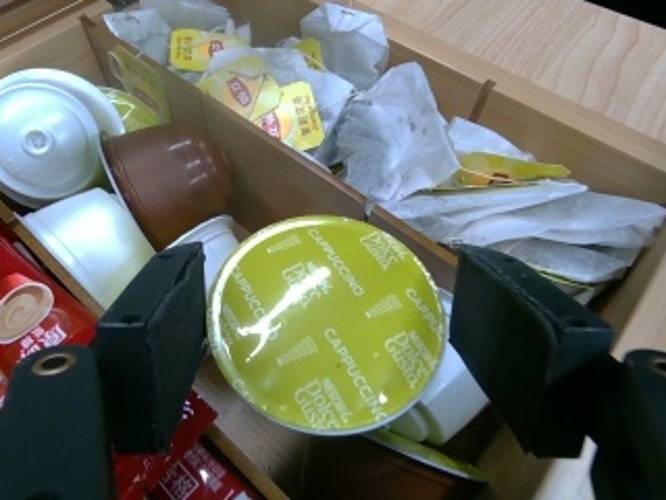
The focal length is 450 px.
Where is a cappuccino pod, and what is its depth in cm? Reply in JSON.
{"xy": [327, 321], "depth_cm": 8.9}
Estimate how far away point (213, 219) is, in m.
0.148
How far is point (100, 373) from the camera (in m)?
0.065
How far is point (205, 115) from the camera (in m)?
0.155
